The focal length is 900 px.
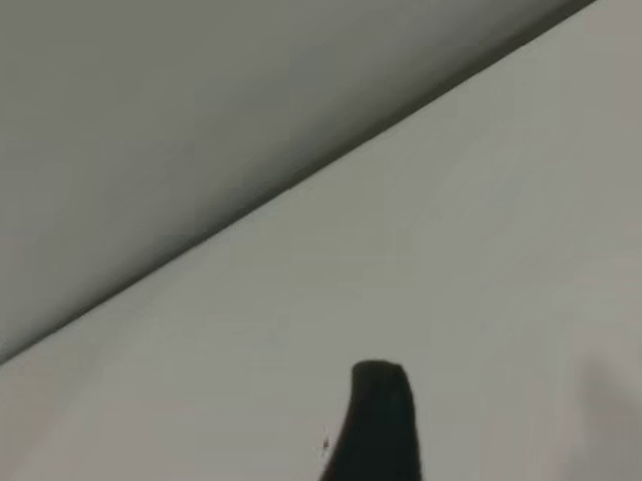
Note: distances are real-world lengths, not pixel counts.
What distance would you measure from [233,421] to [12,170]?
0.614ft

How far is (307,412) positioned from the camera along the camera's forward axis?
19.59 inches

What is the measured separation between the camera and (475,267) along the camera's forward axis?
0.483m

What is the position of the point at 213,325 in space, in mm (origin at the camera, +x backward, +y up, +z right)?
(-540, -51, -65)

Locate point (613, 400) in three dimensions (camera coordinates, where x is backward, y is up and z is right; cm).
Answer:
(-43.4, -7.5, 13.7)

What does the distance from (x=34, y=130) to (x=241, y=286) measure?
169 millimetres

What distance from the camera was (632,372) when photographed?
434mm

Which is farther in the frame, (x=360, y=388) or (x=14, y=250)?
(x=14, y=250)

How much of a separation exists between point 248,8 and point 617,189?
20.7 cm

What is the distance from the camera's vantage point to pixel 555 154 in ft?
1.587

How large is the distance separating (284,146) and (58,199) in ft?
0.451

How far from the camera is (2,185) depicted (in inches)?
17.37

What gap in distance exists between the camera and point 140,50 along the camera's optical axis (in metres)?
0.407

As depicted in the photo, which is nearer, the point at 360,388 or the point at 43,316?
the point at 360,388

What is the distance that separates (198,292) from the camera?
1.813 feet

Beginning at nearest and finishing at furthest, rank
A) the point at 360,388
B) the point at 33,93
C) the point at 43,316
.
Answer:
the point at 360,388, the point at 33,93, the point at 43,316

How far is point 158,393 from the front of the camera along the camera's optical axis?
0.542 metres

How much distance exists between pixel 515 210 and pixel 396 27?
11.8cm

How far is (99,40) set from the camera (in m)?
0.388

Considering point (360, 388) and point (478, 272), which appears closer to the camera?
point (360, 388)

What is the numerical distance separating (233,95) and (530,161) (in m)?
0.163

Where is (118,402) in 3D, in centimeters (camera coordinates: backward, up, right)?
(-55.2, -9.9, -12.3)

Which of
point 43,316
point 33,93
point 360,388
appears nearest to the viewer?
point 360,388
